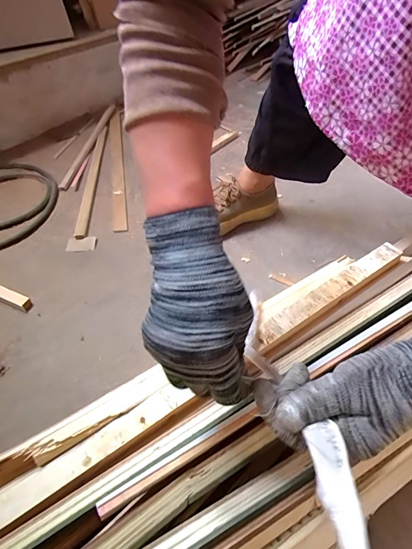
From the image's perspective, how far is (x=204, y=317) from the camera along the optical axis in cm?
24.4

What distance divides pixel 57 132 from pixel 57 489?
3.560ft

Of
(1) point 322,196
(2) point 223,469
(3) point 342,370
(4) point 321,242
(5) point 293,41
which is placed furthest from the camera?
(1) point 322,196

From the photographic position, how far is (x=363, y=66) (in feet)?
1.24

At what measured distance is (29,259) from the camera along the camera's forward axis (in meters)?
0.71

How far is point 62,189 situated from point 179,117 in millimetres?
739

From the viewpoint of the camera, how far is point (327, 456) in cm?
21.6

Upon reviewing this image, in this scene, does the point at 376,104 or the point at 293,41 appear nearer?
the point at 376,104

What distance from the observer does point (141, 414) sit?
14.46 inches

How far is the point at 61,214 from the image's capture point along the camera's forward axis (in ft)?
2.68

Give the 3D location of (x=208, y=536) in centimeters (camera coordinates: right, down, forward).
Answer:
(0.2, 21.7, 28.2)

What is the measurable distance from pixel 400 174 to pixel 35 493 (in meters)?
0.54

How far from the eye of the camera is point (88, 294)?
66.0 centimetres

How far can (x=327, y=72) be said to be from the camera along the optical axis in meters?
0.41

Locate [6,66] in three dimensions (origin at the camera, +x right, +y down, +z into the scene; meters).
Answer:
(-0.556, -0.578, 0.947)

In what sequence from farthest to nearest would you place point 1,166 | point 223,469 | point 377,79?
point 1,166 → point 377,79 → point 223,469

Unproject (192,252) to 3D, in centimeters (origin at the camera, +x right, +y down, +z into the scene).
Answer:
(-1.0, -1.6, 25.2)

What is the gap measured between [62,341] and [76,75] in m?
0.95

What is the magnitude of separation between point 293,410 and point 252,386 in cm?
5.2

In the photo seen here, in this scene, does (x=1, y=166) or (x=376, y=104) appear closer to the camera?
(x=376, y=104)

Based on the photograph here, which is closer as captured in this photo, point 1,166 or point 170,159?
point 170,159

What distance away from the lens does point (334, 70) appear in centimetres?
40.5

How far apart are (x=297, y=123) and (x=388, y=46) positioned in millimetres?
246
